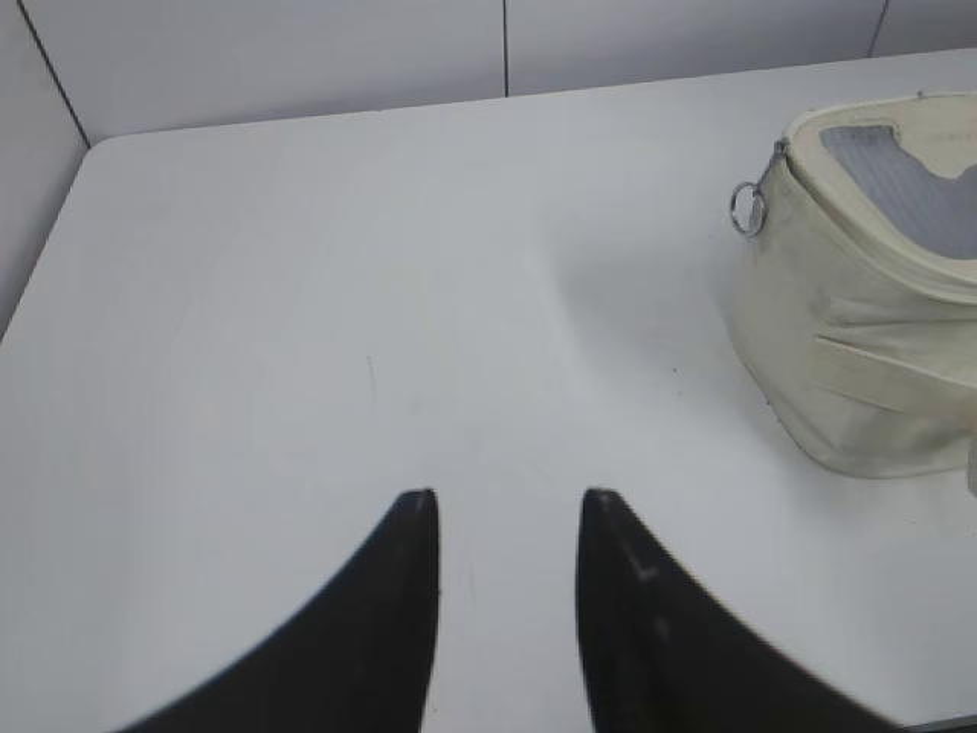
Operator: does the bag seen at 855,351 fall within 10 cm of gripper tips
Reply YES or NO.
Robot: NO
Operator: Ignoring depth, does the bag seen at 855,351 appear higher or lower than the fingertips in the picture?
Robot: higher
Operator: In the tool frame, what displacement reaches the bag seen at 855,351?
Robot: 16.1 cm to the right, 5.1 cm down, 21.8 cm forward
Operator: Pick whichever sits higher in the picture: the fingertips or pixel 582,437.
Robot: pixel 582,437
